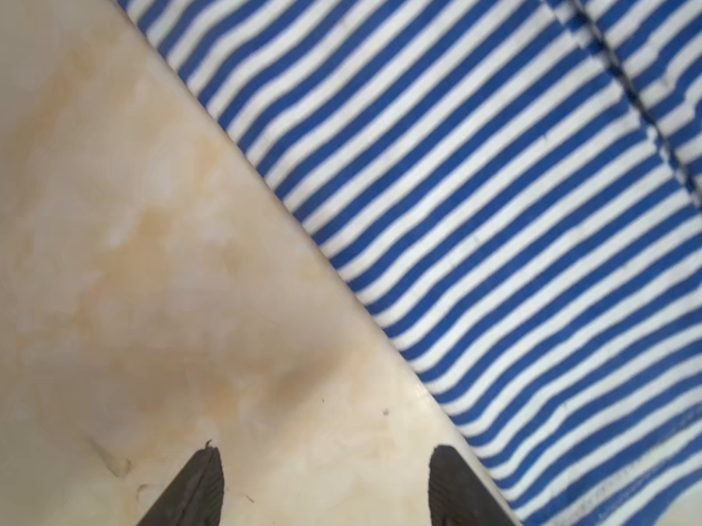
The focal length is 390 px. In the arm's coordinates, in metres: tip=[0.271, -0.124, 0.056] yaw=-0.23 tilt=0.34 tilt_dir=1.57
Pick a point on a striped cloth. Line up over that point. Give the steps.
Striped cloth: pixel (514, 210)
Going straight down, the gripper lands at: (324, 384)
Offset right in the picture ≈ 0.064 m
Offset up in the picture ≈ 0.060 m
Picture right, in the arm's axes = (cos(yaw), sin(yaw)) = (cos(-0.23), sin(-0.23)) = (0.974, -0.228)
Picture up, in the arm's axes = (-sin(yaw), cos(yaw)) = (0.228, 0.974)
Move = offset right × picture right + offset up × picture up = 0.064 × (0.974, -0.228) + 0.060 × (0.228, 0.974) = (0.076, 0.044) m
Target = tip + move = (0.271, -0.124) + (0.076, 0.044) = (0.347, -0.080) m
Length of the move = √(0.076² + 0.044²) = 0.088 m
Already lined up (within 0.02 m)? 0.088 ≥ 0.02, so no
